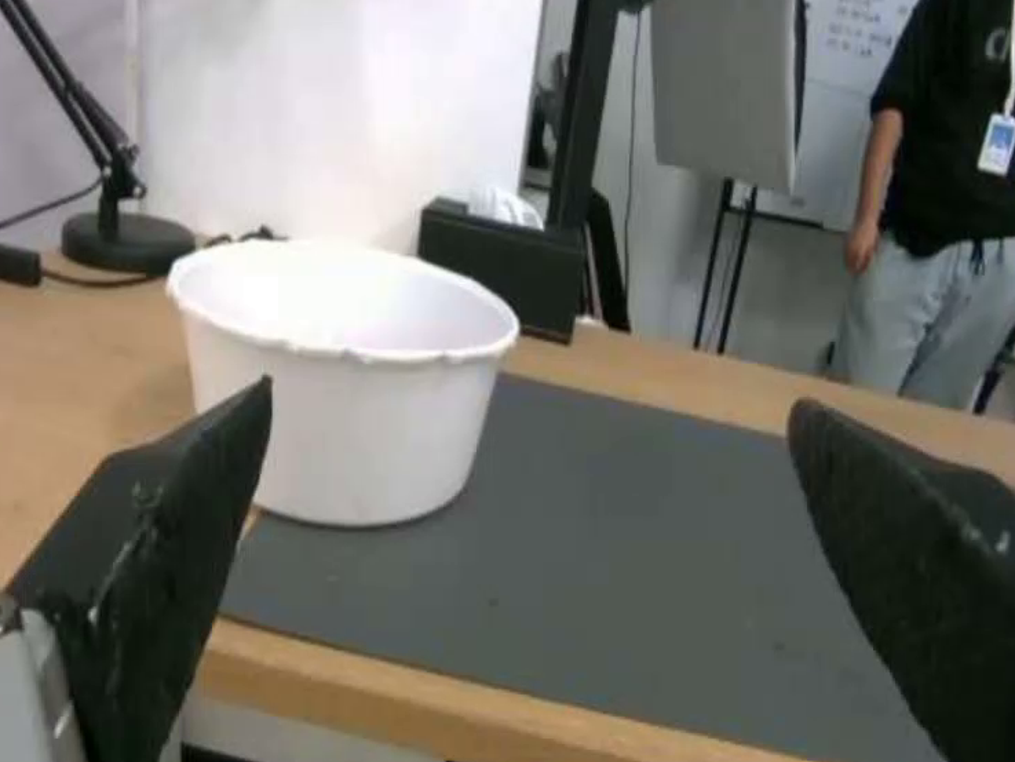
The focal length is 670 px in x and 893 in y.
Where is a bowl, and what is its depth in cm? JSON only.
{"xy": [346, 371], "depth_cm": 35.6}
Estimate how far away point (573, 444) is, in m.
0.561
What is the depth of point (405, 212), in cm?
91.5
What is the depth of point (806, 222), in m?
2.817
